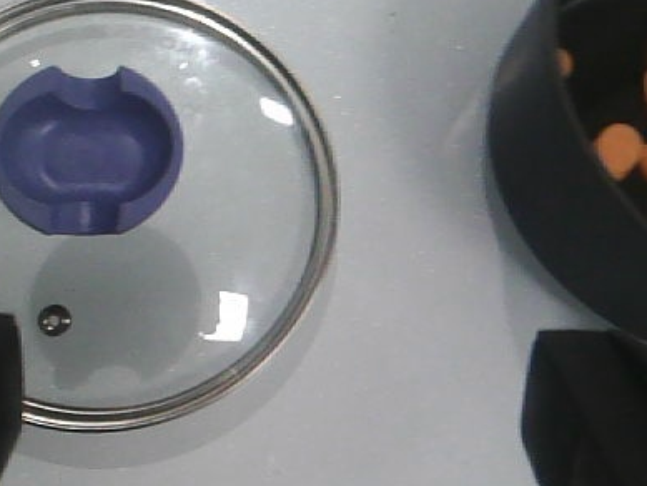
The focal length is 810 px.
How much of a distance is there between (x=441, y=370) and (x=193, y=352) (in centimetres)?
8.9

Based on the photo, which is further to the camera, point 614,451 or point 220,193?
point 220,193

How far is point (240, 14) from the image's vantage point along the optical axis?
32.9 centimetres

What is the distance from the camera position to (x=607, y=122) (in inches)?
12.96

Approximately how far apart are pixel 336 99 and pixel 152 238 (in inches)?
3.60

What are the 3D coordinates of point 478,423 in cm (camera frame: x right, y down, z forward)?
(5.4, 6.3, 29.5)

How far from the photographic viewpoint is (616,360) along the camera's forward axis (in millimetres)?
99

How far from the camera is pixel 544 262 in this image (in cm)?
30.0

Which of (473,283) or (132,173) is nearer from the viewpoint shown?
(132,173)

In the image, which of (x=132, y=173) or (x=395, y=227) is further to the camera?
(x=395, y=227)

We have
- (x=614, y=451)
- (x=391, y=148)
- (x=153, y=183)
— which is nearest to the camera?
(x=614, y=451)

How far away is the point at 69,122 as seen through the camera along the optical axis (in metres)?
0.261

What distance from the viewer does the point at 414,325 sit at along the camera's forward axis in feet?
0.992

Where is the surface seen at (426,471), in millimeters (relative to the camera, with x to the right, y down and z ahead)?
(35, 78, 290)

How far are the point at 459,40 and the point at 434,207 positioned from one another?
0.073 metres

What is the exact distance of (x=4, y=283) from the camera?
0.293 metres

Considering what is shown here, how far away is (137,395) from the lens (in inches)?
11.33

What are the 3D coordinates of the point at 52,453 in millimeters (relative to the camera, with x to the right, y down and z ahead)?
(-93, 72, 280)

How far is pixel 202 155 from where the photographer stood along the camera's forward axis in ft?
1.026

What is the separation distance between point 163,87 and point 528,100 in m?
0.141

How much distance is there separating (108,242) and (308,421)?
9.8cm

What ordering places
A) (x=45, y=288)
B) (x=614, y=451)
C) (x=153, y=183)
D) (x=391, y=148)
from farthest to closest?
(x=391, y=148), (x=45, y=288), (x=153, y=183), (x=614, y=451)

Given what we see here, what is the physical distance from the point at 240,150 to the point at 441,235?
8.4 centimetres
